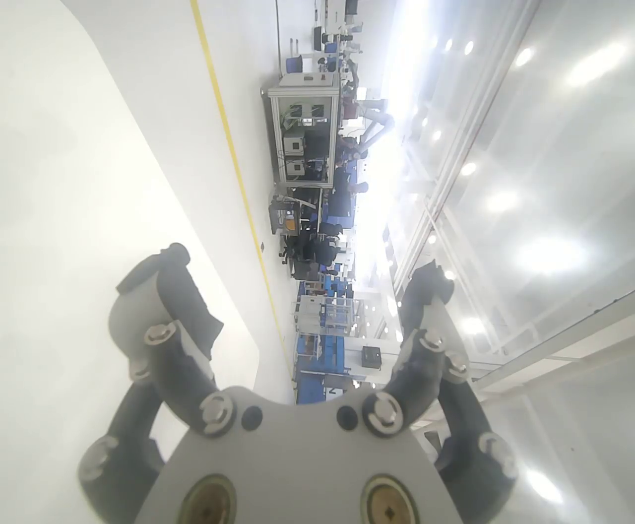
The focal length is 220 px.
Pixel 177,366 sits seven centimetres from the camera.
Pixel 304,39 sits four hundred fifty-two centimetres from the camera.
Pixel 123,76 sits ninety-six centimetres from the camera.
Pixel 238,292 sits two hundred thirty-one centimetres from the camera.
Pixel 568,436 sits three hundred sixty centimetres from the camera.
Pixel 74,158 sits twenty-two centimetres from the camera.
